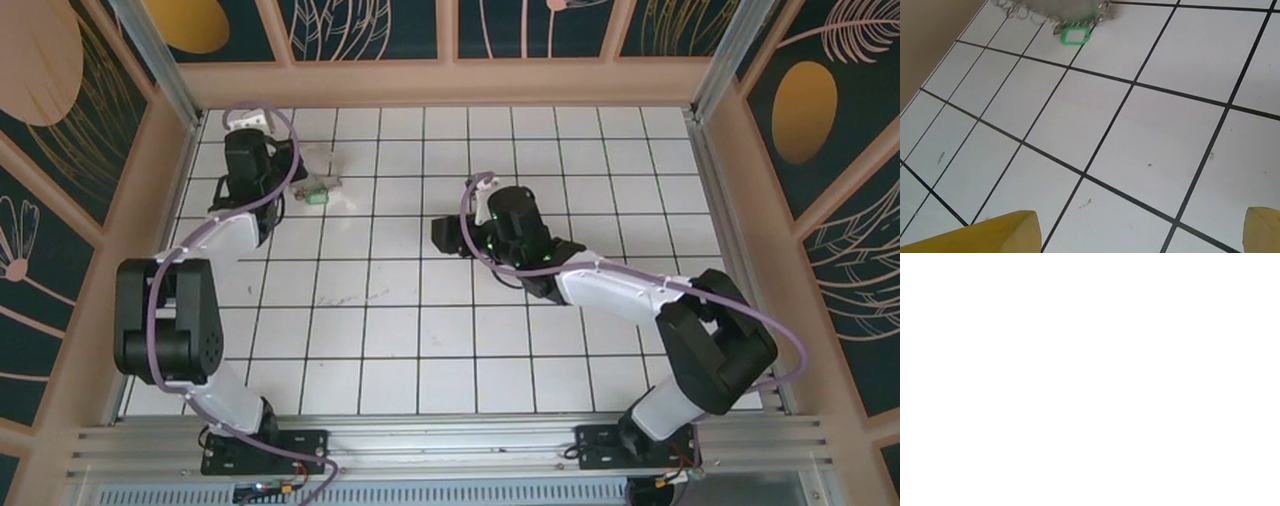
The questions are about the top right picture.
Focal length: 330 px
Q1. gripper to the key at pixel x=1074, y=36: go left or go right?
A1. left

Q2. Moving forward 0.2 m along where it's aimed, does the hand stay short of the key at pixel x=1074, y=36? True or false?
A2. true

